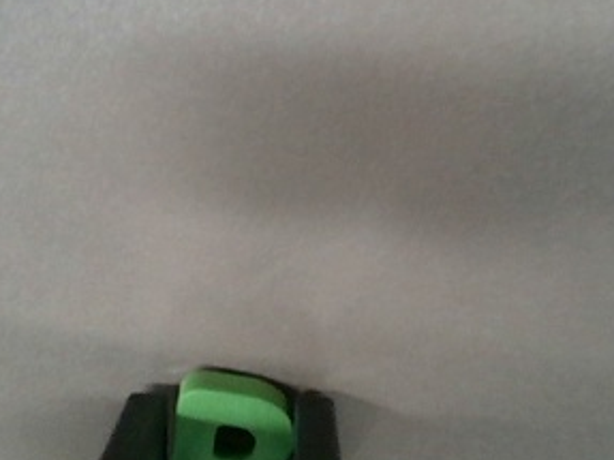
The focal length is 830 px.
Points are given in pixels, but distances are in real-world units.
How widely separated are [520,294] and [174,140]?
2.76 inches

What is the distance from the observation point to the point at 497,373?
0.16 meters

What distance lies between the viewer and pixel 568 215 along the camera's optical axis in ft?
0.50

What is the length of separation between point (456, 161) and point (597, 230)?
0.03m

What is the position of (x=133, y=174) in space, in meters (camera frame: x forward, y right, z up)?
(0.153, -0.032, 0.010)

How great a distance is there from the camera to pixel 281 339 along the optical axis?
16.0 cm

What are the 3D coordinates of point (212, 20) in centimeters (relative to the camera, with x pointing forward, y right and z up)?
(14.5, -1.7, 3.8)

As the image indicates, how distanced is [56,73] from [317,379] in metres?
0.08

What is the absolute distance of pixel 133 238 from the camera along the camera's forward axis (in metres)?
0.16

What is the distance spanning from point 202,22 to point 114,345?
0.06m

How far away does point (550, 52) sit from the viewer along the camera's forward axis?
145mm

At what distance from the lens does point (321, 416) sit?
0.505ft

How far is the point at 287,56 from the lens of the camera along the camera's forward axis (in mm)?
147

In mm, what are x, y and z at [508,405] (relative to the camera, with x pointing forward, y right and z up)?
(162, 38, -33)

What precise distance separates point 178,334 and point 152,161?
34mm

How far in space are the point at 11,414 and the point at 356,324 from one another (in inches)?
2.79

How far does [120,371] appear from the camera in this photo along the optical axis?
0.16 meters

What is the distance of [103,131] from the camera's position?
0.15m
